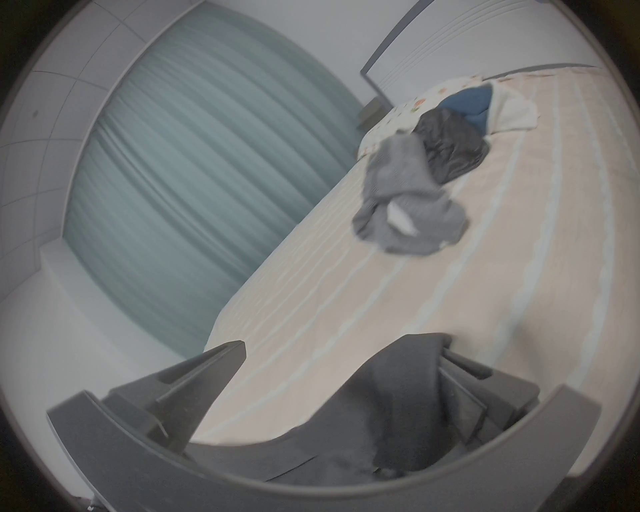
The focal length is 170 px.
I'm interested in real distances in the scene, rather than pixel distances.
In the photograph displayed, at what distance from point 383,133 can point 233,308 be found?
1.19 metres

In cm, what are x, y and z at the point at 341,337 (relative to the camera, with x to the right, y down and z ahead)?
(3.0, 11.0, 21.9)

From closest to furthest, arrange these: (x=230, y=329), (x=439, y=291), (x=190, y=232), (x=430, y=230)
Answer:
1. (x=439, y=291)
2. (x=430, y=230)
3. (x=230, y=329)
4. (x=190, y=232)

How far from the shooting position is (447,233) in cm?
17.2

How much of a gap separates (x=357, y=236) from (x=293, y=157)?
3.772 ft

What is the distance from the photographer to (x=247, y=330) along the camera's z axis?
1.615 ft

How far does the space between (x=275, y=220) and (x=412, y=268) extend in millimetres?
1263

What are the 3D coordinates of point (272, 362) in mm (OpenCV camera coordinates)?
(-88, 200, 288)

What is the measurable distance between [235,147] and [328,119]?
0.77 meters

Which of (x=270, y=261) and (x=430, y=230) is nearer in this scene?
(x=430, y=230)

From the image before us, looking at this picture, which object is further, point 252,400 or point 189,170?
point 189,170

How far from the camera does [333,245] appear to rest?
44.3 centimetres

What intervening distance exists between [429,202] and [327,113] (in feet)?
4.66

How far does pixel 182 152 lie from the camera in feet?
3.32

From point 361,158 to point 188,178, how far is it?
1.32 m

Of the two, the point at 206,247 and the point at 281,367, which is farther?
the point at 206,247

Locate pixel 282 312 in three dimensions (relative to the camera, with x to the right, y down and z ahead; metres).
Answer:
(-0.091, 0.136, 0.405)

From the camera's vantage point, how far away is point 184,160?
103.8cm

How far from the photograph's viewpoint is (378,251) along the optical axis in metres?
0.28

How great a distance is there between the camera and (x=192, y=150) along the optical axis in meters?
1.03

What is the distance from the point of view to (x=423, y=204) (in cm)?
18.6

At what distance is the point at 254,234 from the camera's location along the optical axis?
134.5 cm

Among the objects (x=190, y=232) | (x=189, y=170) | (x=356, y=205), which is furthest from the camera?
(x=190, y=232)
